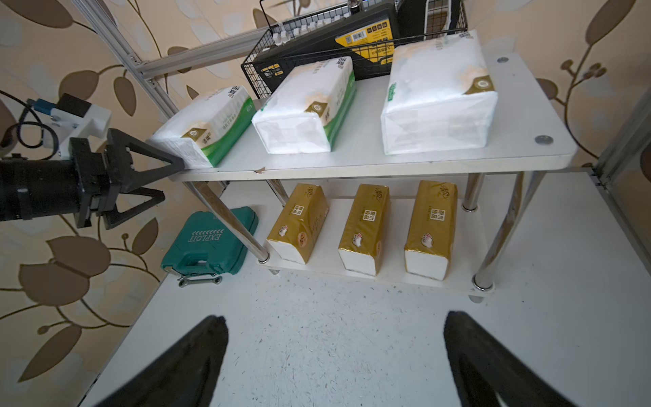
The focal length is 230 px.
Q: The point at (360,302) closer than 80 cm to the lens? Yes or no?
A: yes
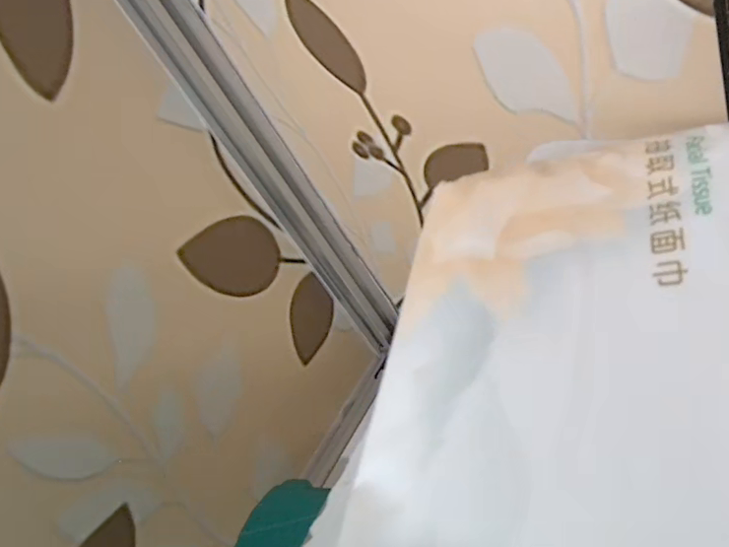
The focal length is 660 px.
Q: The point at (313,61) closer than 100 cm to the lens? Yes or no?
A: yes
